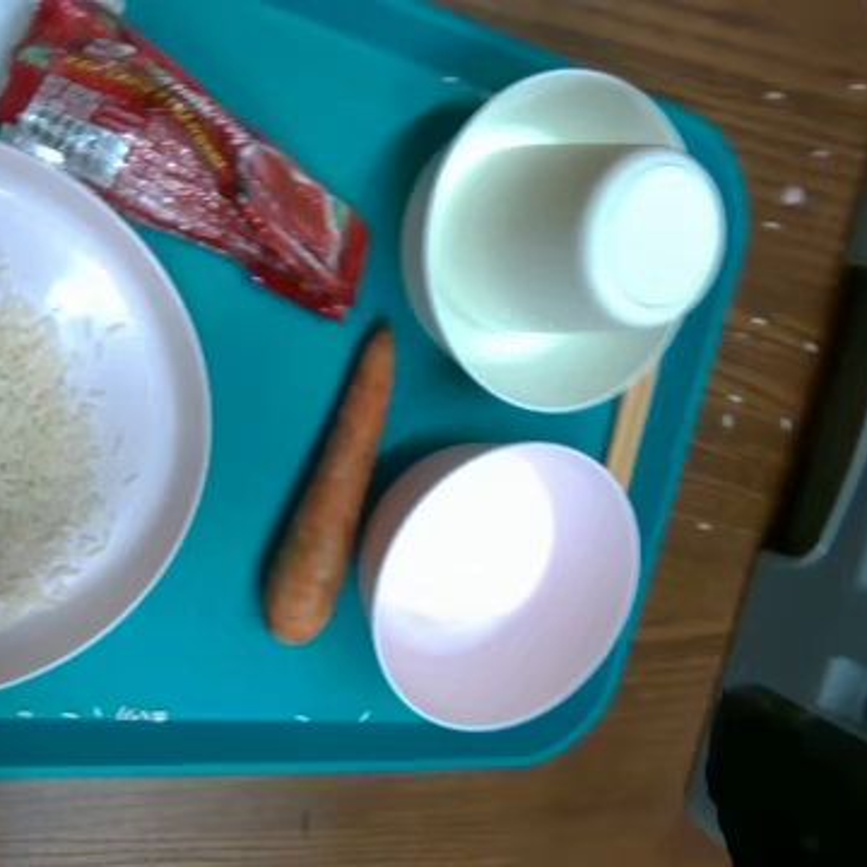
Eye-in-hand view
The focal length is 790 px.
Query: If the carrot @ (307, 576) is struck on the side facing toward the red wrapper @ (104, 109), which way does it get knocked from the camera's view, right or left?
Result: right
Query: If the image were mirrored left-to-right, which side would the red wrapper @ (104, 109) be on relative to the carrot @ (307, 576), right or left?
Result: right
